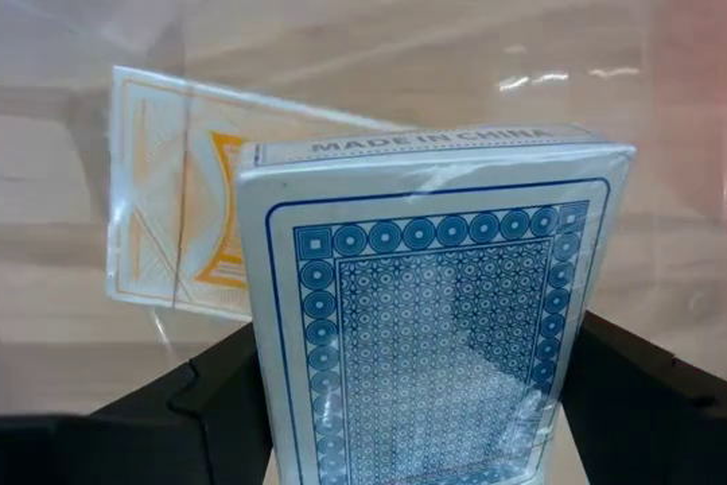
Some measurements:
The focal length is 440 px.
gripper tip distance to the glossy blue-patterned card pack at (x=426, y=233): 2 in.
